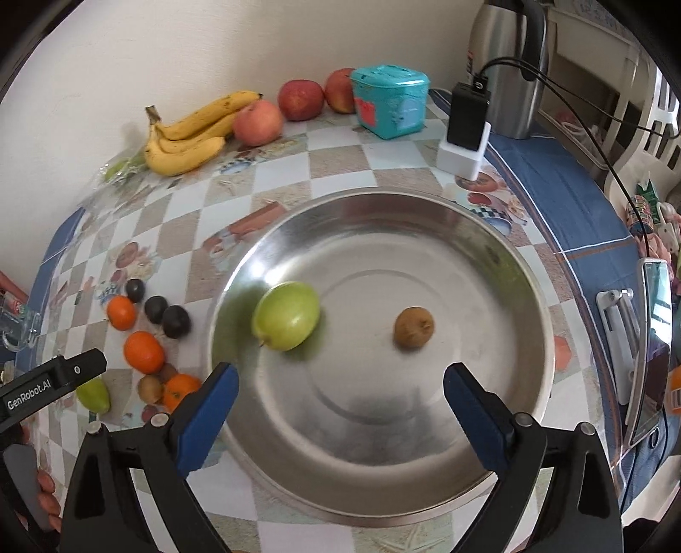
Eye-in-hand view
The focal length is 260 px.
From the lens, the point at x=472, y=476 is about 10.7 centimetres away.
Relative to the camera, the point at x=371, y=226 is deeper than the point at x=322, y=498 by 10.0 centimetres.
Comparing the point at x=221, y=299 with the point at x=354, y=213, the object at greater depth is the point at x=354, y=213.
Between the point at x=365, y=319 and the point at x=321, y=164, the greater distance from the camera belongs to the point at x=321, y=164.
